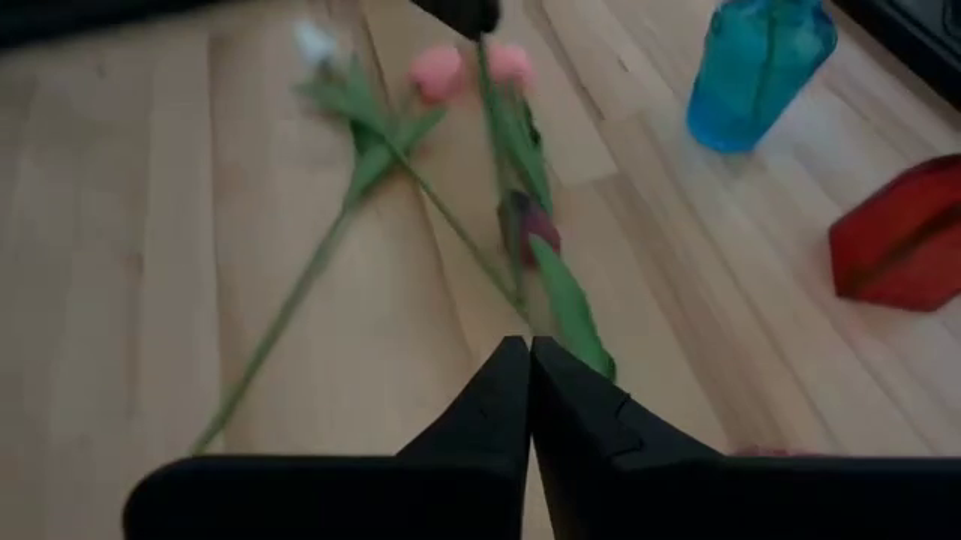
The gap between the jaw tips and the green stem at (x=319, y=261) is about 0.226 m.
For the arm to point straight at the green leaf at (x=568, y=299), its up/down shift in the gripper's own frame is 0.057 m down.
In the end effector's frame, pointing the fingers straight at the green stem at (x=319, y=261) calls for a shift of 0.115 m left and 0.045 m down.
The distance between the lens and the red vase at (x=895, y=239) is 0.248 m.
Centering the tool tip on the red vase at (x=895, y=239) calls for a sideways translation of 0.201 m right.
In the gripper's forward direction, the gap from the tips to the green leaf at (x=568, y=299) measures 0.160 m.
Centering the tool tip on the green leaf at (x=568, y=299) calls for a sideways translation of 0.037 m right.
